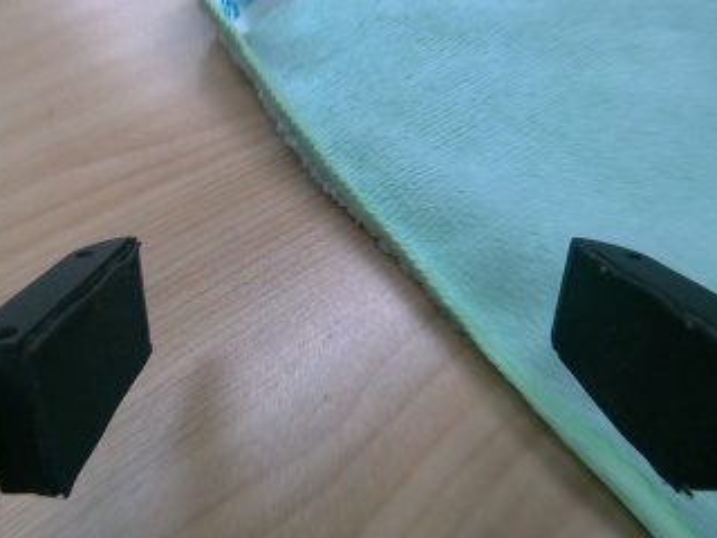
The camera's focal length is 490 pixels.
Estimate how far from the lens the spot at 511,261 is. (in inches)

5.6in.

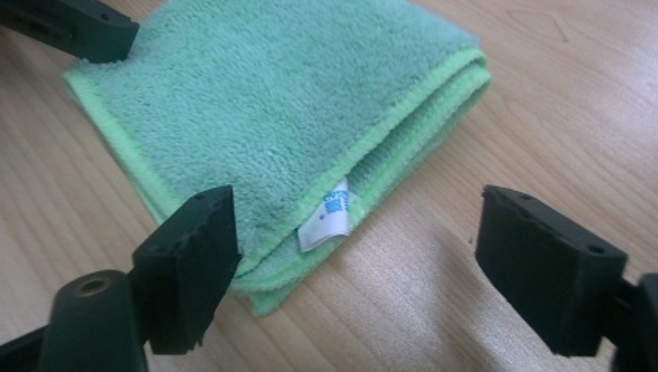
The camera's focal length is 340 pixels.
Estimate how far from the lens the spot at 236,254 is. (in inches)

3.4in.

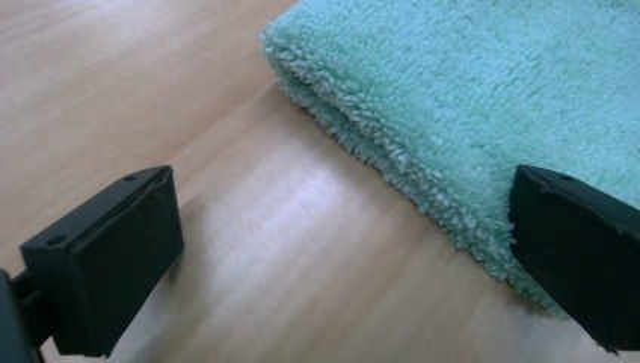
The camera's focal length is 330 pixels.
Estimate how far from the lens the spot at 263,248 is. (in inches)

3.7in.

